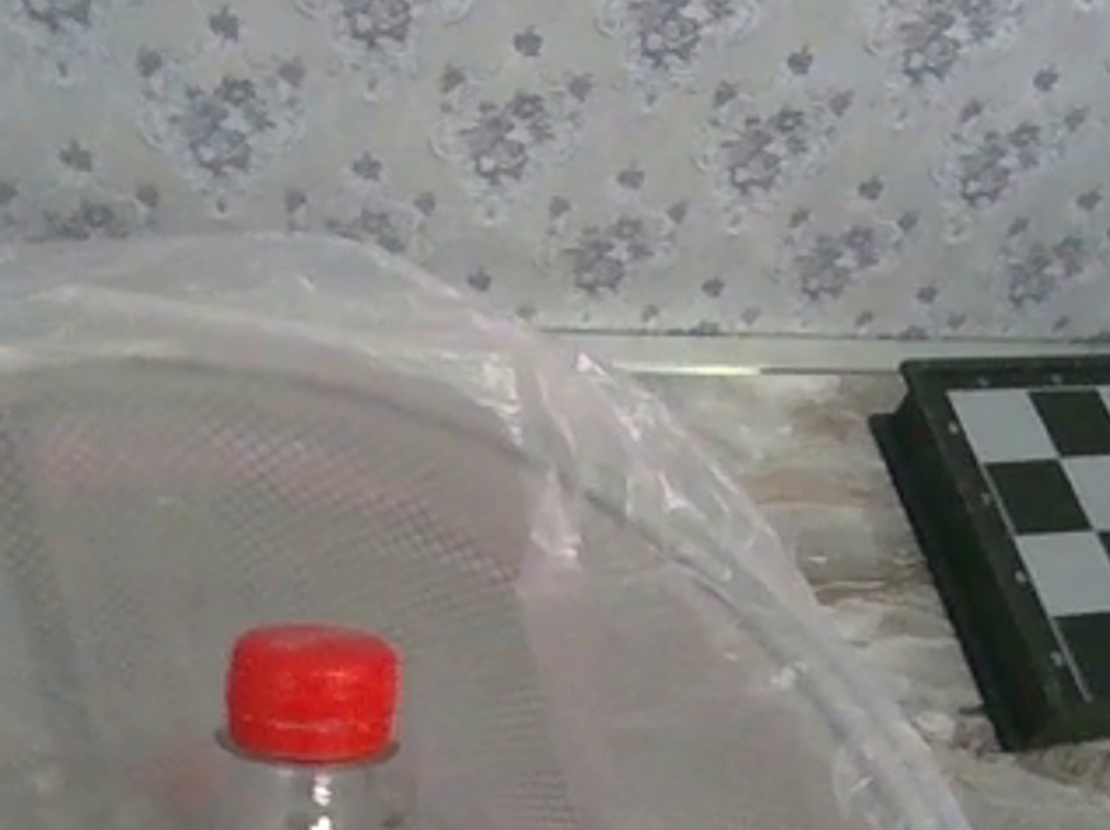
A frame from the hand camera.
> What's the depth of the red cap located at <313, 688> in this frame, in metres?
0.225
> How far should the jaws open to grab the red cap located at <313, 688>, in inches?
1.1
